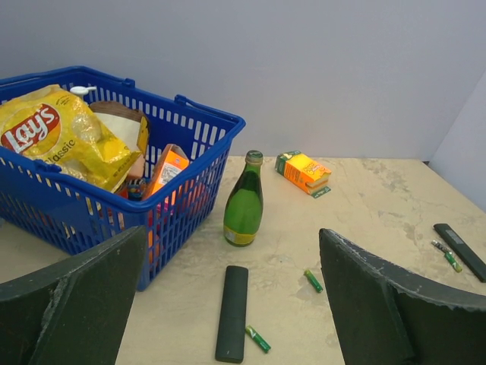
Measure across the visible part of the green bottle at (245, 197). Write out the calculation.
Physical size ≈ 5.7 cm
Opposite edges: (230, 195), (263, 201)
Size in the image = sqrt((263 - 230)^2 + (201 - 195)^2) = 34 px
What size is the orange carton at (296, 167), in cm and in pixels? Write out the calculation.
Physical size ≈ 15.8 cm
Opposite edges: (278, 156), (330, 188)
Size in the image = sqrt((330 - 278)^2 + (188 - 156)^2) = 61 px
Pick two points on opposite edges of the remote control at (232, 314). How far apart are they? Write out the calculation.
Physical size ≈ 3.7 cm
Opposite edges: (220, 313), (245, 315)
Size in the image = sqrt((245 - 220)^2 + (315 - 313)^2) = 25 px
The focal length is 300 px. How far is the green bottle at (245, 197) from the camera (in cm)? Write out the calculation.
Distance from the camera = focal length * physical size / size in the image = 300 * 5.7 / 34 = 50.3 cm
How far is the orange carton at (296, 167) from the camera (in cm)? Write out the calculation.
Distance from the camera = focal length * physical size / size in the image = 300 * 15.8 / 61 = 77.7 cm
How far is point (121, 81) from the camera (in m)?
0.572
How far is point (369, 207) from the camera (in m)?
0.720
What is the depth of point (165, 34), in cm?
60.3
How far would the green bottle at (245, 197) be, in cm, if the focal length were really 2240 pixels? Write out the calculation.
Distance from the camera = focal length * physical size / size in the image = 2240 * 5.7 / 34 = 375.5 cm
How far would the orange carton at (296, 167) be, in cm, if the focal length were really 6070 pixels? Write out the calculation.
Distance from the camera = focal length * physical size / size in the image = 6070 * 15.8 / 61 = 1572.2 cm
